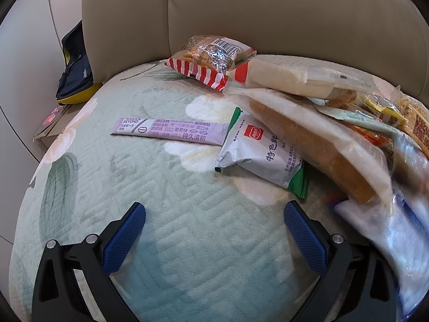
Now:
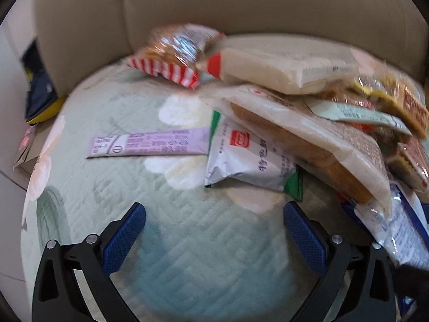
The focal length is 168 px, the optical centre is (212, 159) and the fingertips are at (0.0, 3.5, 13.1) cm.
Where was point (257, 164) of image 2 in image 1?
[265, 154]
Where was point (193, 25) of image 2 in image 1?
[228, 39]
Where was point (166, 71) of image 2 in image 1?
[198, 73]
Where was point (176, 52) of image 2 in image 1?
[209, 58]
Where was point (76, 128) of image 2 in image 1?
[106, 110]
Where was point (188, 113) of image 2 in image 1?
[212, 111]
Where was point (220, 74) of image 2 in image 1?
[245, 81]
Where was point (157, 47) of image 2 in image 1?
[193, 51]
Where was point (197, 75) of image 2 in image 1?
[225, 80]
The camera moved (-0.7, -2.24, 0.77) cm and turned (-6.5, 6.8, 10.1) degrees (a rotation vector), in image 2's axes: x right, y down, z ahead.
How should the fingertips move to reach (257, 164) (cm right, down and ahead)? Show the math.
In image 1: (265, 154)
Lens distortion: small
With the camera's turn undone = (265, 154) rotated by (6.5, -6.8, -10.1) degrees = (241, 128)
Parallax in y = 128 - 164 = -36 px
Pixels from centre = 128 - 159 = -31 px
Depth = (focal length × move down - pixels from centre × move ahead) / parallax = (168 × (-2.24) - (-31) × 0.77) / (-36) = (-376.32 - (-23.87)) / (-36) = -352.45 / (-36) = 9.8 cm
Right of the camera = (x - centre x) × depth / focal length = (257 - 212) × 9.8 / 168 = 2.6 cm
Down from the camera = (y - centre y) × depth / focal length = (164 - 159) × 9.8 / 168 = 0.3 cm
From the fingertips = (right, down, depth) - fingertips = (2.6, 0.3, 9.8) - (0.0, 3.5, 13.1) = (2.6, -3.2, -3.3) cm
Would closing now pinch that exact spot? no
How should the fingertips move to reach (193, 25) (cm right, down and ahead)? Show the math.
In image 1: (228, 39)
Lens distortion: too large to triangulate
Depth by eye ≈ 18.1 cm
Right of the camera ≈ -2.7 cm
Down from the camera ≈ -18.8 cm
From the fingertips = (right, down, depth) - fingertips = (-2.7, -18.8, 18.1) - (0.0, 3.5, 13.1) = (-2.7, -22.3, 5.0) cm
Would closing now pinch that exact spot? no
